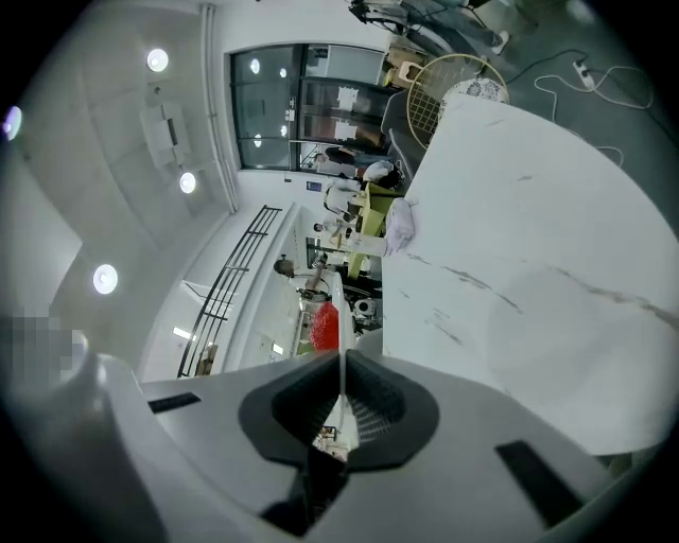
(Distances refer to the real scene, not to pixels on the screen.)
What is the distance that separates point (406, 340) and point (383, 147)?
5275 millimetres

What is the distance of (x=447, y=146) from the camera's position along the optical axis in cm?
33.5

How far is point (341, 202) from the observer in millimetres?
2557

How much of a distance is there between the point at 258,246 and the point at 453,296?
4.836 m

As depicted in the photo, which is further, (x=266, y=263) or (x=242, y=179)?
(x=242, y=179)

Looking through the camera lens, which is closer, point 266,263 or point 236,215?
point 266,263

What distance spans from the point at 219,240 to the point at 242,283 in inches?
80.95

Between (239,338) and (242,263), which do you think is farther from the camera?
(242,263)

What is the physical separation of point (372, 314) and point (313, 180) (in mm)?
4228

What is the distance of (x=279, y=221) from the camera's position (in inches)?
183.09

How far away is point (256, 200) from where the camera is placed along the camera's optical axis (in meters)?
5.143

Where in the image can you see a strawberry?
[324, 328]

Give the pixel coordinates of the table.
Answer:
(529, 244)

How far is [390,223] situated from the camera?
536 millimetres

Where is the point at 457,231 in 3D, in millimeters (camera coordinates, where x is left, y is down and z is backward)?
(-252, -88, -305)

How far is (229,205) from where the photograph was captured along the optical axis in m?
4.767

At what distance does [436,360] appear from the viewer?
0.299m

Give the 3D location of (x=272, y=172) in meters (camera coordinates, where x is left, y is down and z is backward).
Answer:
(2.242, -3.147, -4.382)

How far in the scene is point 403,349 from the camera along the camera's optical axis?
0.453 meters
